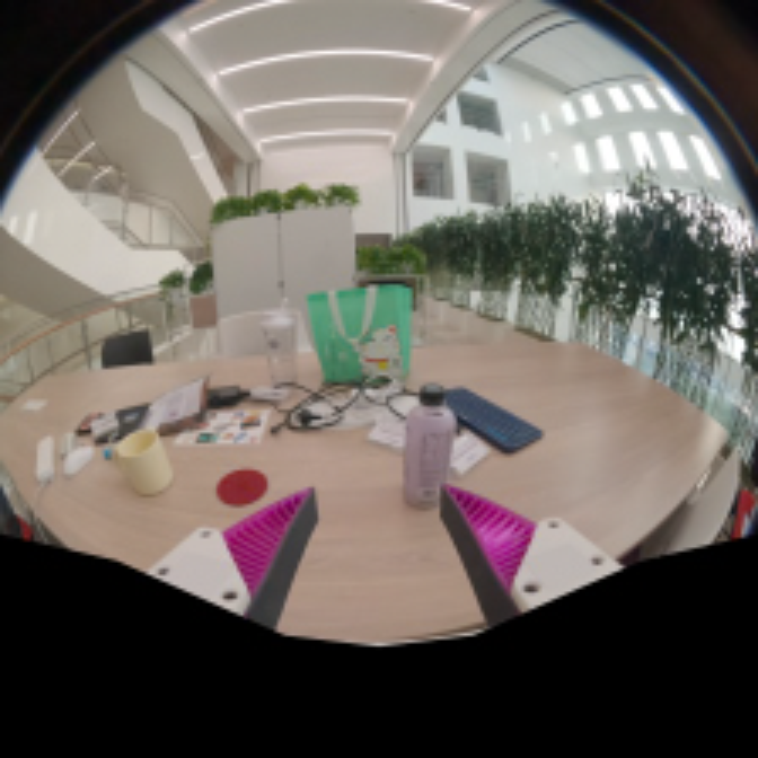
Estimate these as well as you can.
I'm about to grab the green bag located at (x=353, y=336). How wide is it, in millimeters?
255 mm

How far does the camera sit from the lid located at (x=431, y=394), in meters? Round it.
0.36 m

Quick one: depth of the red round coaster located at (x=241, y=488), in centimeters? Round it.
41 cm

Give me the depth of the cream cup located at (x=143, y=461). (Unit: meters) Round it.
0.34 m

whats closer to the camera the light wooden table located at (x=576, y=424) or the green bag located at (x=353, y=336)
the light wooden table

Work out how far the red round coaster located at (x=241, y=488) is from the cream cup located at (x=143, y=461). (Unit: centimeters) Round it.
18 cm

